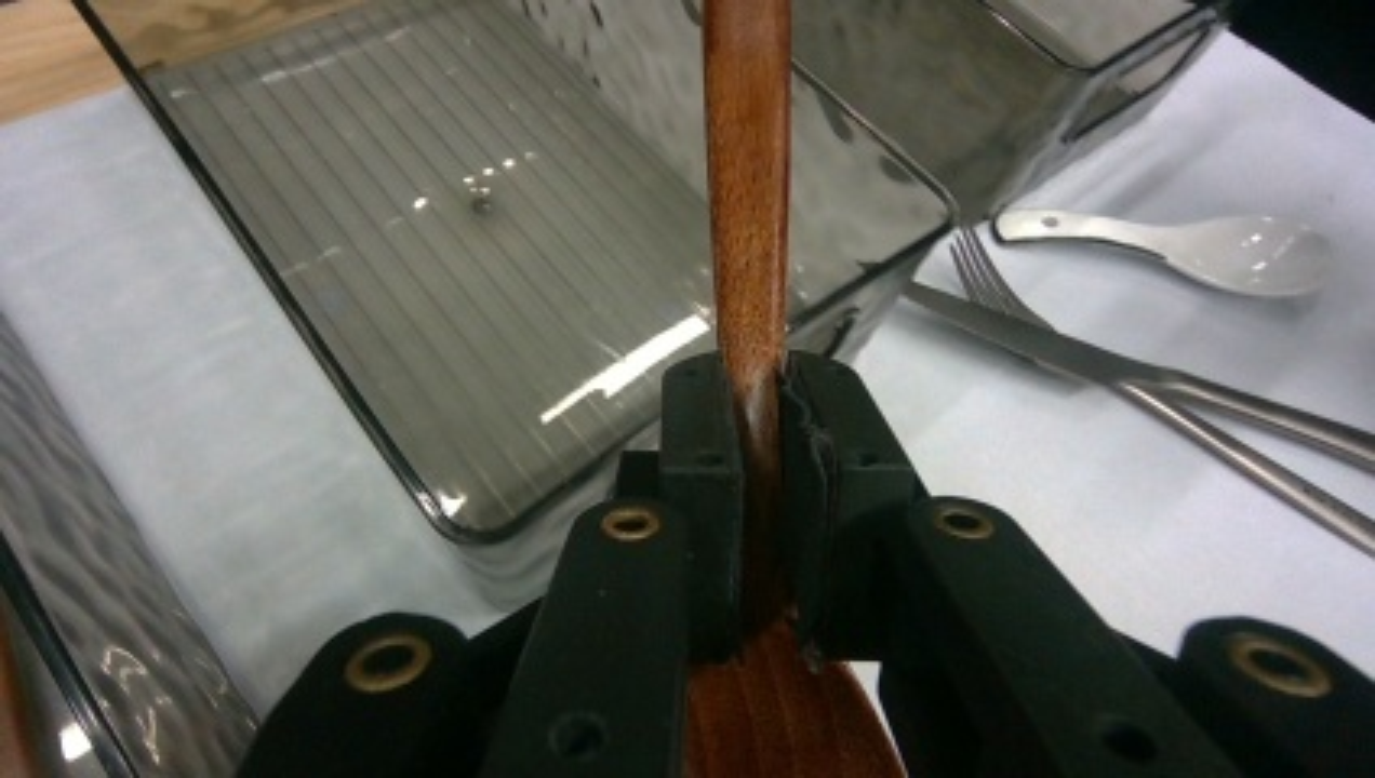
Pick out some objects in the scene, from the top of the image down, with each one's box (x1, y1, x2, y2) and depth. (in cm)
- white spoon: [996, 211, 1330, 298], 29.1 cm
- silver fork: [950, 227, 1375, 558], 25.8 cm
- silver knife: [905, 282, 1375, 558], 25.8 cm

